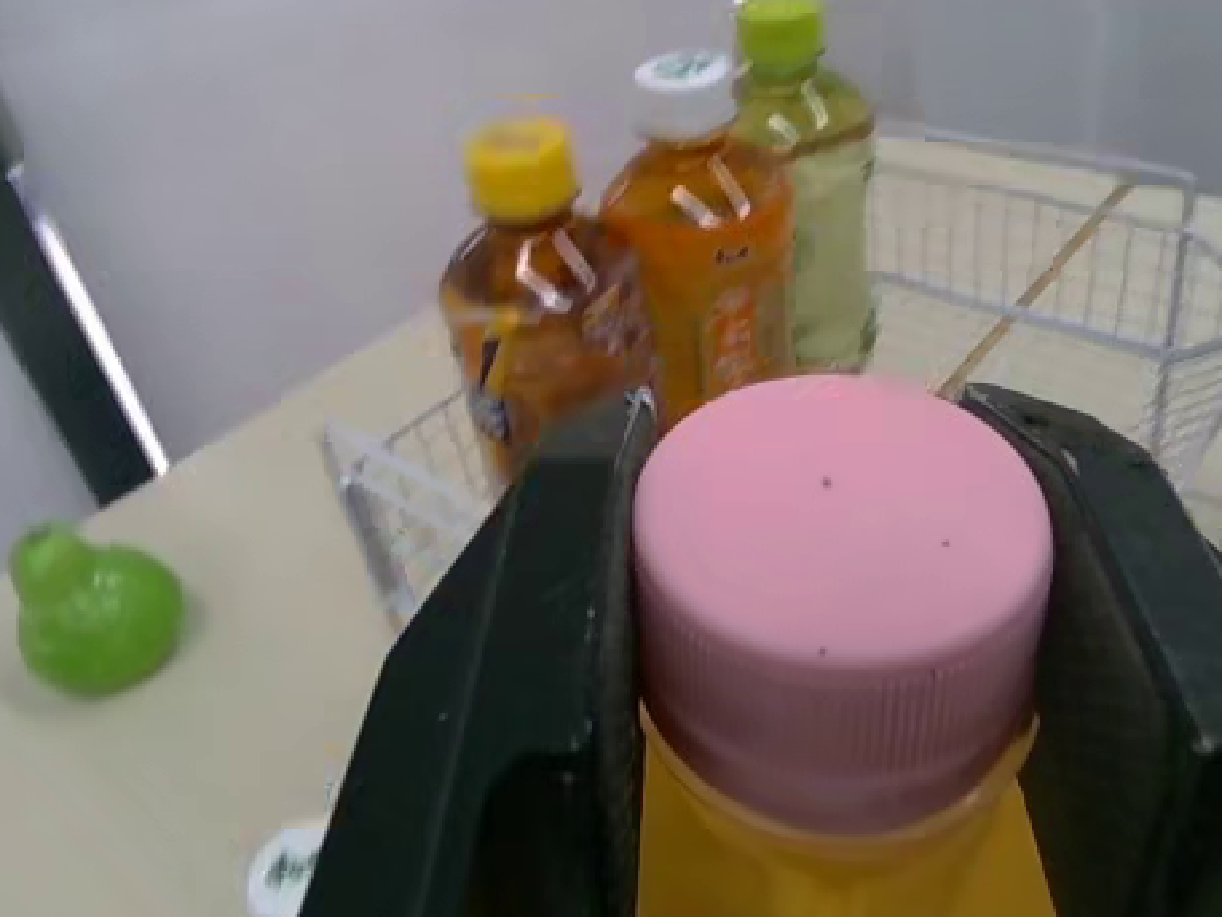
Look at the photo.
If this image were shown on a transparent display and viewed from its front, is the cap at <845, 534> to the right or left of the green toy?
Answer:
right
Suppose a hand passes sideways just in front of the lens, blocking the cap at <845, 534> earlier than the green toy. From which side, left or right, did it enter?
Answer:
right
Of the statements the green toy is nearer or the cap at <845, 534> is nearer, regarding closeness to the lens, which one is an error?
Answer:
the green toy is nearer
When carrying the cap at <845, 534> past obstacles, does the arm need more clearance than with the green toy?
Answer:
no
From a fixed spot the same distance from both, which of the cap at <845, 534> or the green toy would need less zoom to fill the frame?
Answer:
the green toy
